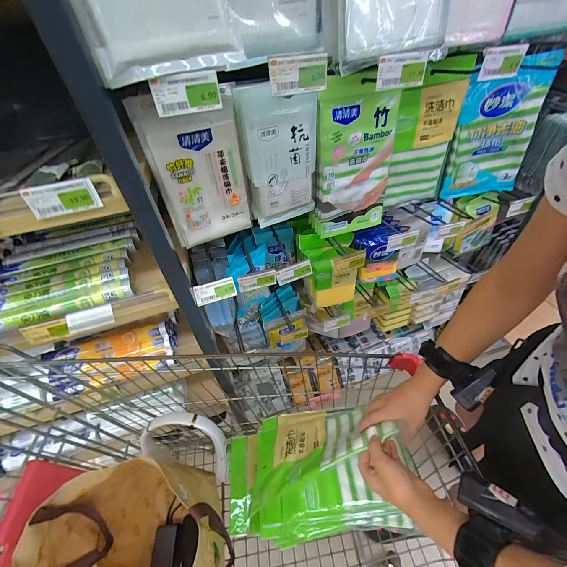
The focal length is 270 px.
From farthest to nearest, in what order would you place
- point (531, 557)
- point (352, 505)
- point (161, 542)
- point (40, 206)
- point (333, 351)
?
point (333, 351)
point (161, 542)
point (352, 505)
point (40, 206)
point (531, 557)

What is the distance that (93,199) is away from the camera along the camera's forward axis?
38.5 centimetres

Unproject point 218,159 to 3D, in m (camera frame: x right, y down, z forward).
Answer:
(-0.117, -0.223, 0.492)

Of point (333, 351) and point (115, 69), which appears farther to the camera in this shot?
point (333, 351)

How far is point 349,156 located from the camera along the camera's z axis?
1.821ft

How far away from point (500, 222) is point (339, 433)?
83.3 centimetres

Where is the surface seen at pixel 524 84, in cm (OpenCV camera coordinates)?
(51.5, -42.6, 58.5)

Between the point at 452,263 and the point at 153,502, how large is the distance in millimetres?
1129

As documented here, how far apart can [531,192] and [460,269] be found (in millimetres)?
289

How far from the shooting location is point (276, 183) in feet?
1.76

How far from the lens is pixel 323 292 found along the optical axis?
74.3 centimetres

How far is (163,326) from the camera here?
2.285ft

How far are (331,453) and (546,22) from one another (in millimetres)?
888

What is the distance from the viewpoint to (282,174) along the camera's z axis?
529 mm

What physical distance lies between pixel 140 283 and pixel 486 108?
34.26 inches

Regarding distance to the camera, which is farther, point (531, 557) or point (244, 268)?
point (244, 268)

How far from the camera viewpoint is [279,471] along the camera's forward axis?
0.52m

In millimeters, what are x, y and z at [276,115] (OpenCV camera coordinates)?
(-11, -287, 465)

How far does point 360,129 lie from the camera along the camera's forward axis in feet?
1.73

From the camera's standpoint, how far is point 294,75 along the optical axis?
35.8 cm

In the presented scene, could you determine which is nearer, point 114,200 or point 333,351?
point 114,200

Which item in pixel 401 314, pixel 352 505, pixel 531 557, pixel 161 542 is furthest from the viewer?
pixel 401 314

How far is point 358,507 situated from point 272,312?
1.699 feet
